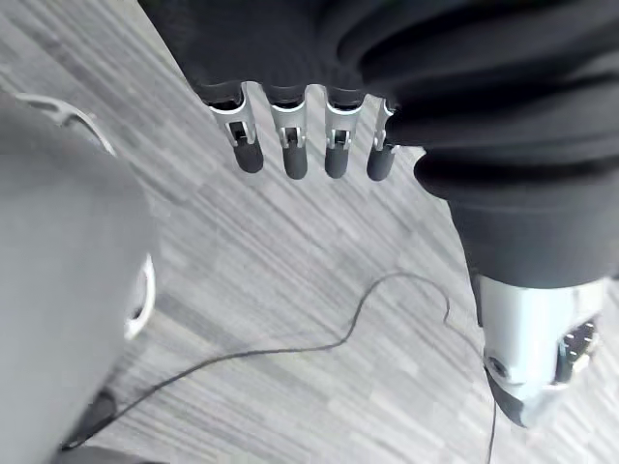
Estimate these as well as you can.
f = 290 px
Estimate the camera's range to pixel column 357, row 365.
864 mm

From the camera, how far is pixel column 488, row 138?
61 mm

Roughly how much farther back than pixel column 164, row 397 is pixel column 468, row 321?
456 mm

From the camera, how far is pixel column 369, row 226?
847 mm

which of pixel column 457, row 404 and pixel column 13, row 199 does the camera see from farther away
pixel column 457, row 404

